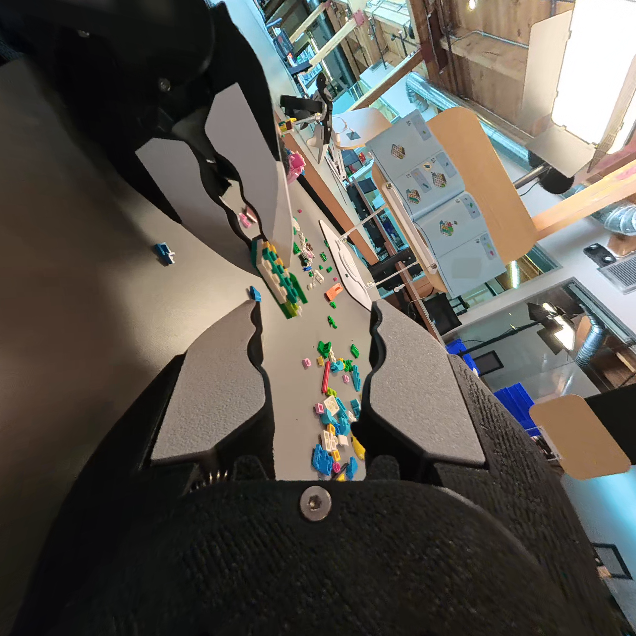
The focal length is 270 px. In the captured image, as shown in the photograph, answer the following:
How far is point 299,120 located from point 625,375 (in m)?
5.251

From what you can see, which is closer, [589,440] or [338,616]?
[338,616]

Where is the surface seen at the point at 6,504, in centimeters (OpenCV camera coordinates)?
(-9.3, 5.6, 7.9)

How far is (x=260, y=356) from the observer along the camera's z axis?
0.378 ft

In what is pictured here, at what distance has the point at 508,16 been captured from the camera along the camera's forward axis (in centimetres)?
357.4

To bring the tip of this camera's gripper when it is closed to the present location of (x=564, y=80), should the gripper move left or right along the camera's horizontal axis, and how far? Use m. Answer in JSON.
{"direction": "right", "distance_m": 0.590}

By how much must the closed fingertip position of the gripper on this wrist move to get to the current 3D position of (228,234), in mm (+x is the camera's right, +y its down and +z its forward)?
(-50, -36, 5)

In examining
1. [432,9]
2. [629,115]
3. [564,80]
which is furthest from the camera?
[432,9]

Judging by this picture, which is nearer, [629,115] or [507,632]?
[507,632]

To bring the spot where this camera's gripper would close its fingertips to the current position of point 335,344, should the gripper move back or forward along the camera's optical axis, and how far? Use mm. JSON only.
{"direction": "forward", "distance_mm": 211}

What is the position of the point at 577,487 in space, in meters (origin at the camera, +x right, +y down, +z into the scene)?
(2.576, 1.684, 2.651)

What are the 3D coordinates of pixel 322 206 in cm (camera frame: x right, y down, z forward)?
(1.2, -30.3, 72.6)

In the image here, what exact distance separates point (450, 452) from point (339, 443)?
0.197 metres

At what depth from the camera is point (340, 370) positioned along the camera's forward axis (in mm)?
311

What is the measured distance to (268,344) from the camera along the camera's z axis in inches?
8.99

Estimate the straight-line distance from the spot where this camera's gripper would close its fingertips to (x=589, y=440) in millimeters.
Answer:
1729

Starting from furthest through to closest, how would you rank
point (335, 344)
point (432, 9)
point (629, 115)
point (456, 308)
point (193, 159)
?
point (432, 9) → point (456, 308) → point (629, 115) → point (335, 344) → point (193, 159)

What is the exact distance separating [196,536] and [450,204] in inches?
25.26

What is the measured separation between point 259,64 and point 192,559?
18.4 cm

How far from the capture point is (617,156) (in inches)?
94.43

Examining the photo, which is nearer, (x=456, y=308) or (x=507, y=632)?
(x=507, y=632)

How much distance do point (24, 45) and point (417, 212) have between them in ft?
1.814

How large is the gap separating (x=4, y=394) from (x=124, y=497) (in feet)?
0.251

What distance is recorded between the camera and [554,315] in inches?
56.19

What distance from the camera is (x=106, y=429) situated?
108mm

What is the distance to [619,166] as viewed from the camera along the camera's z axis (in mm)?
2520

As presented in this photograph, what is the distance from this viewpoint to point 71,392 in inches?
4.09
